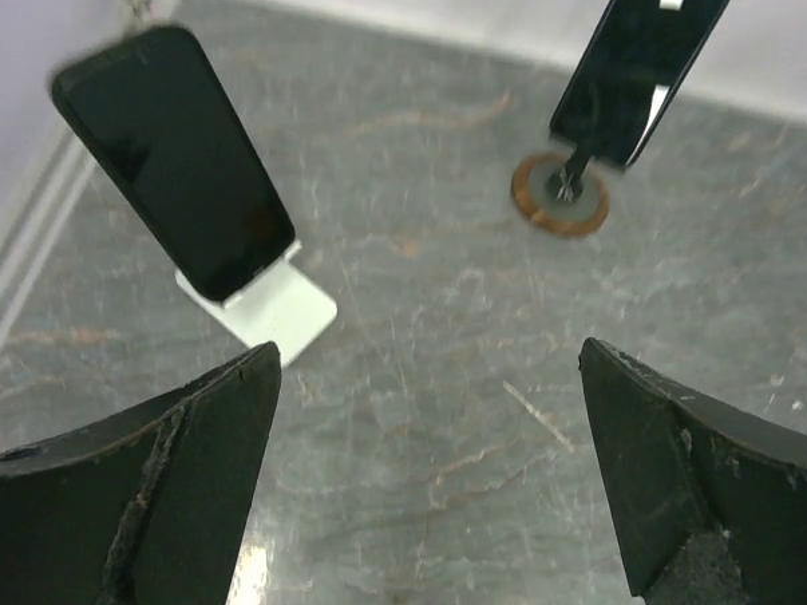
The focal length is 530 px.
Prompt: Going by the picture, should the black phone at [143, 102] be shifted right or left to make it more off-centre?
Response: Left

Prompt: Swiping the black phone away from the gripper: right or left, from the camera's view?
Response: Left

